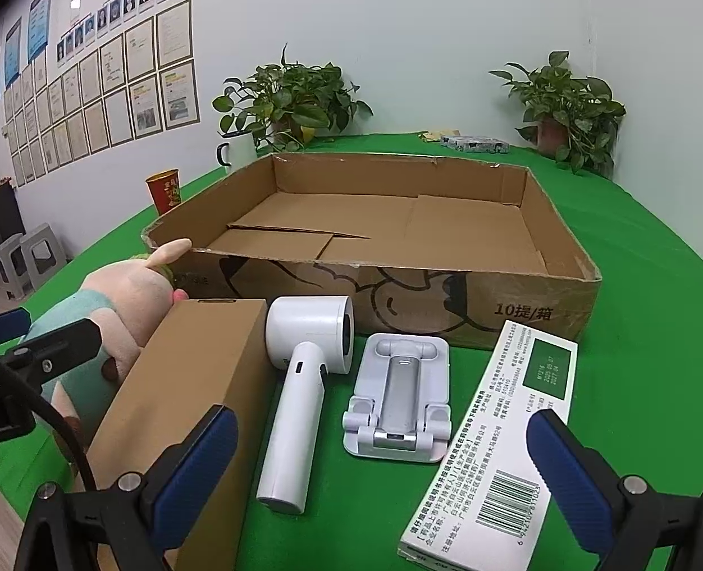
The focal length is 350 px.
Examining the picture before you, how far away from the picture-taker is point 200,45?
45.86 inches

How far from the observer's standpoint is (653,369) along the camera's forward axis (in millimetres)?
217

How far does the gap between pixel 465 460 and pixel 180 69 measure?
178.4cm

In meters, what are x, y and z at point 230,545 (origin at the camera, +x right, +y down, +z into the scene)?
(-0.068, 0.135, 0.136)

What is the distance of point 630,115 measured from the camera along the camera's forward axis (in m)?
0.641

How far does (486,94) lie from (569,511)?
1.315 meters

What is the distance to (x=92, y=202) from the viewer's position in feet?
5.931

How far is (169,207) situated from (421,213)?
1.611ft

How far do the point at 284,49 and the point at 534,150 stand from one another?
103.6cm

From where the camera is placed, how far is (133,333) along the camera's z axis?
0.204m

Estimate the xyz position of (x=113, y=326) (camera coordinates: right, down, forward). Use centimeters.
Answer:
(-15.9, 2.4, 18.8)

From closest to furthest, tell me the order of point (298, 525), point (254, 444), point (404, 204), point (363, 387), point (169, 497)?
point (169, 497), point (298, 525), point (254, 444), point (363, 387), point (404, 204)

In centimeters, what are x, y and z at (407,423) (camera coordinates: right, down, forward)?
(3.2, 8.0, 18.7)

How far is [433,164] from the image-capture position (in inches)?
20.16

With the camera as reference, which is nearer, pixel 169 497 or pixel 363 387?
pixel 169 497

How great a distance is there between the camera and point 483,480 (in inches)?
5.44

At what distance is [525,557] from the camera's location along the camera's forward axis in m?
0.101

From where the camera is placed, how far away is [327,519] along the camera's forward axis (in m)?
0.159

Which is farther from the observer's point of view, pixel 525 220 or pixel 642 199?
pixel 642 199

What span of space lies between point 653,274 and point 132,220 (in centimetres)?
96.4

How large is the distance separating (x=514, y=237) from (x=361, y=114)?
1017 mm

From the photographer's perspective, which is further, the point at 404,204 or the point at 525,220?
the point at 404,204

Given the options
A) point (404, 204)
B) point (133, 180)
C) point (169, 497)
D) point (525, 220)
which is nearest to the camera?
point (169, 497)
